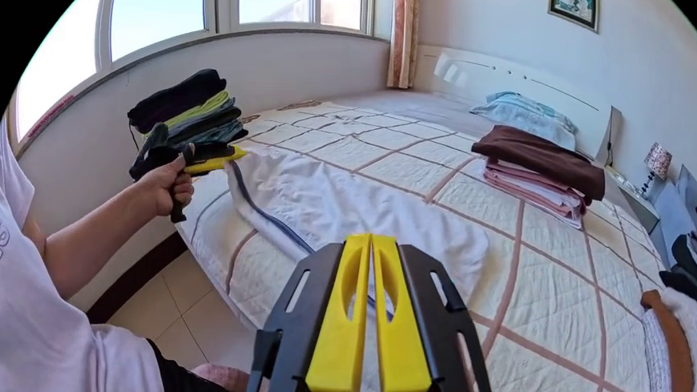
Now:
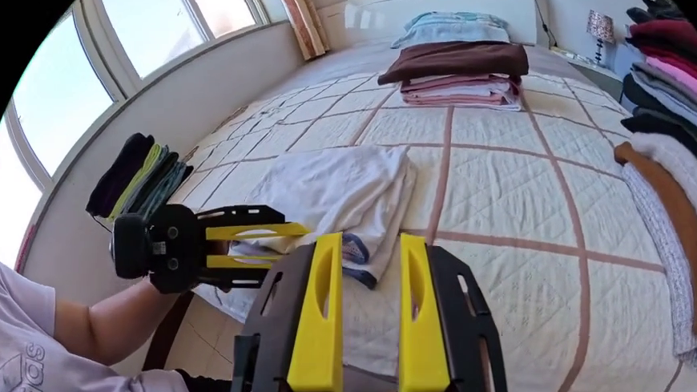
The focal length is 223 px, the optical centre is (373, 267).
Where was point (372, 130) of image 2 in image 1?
[450, 191]
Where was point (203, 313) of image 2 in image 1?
[187, 276]
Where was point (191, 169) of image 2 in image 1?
[245, 133]
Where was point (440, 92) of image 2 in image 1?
[519, 183]
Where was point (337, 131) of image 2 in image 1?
[415, 176]
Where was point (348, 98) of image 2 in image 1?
[427, 145]
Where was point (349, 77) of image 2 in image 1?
[429, 124]
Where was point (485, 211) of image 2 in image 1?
[542, 321]
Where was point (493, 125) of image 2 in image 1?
[556, 236]
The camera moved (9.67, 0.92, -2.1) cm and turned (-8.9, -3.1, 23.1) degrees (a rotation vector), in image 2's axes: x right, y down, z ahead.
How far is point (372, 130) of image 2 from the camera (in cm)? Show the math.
Same point in image 1: (450, 191)
Lens distortion: too large to triangulate
Depth by eye ≈ 41.2 cm
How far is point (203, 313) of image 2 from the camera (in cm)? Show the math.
Same point in image 1: (187, 276)
Lens distortion: too large to triangulate
Depth by eye ≈ 107.0 cm
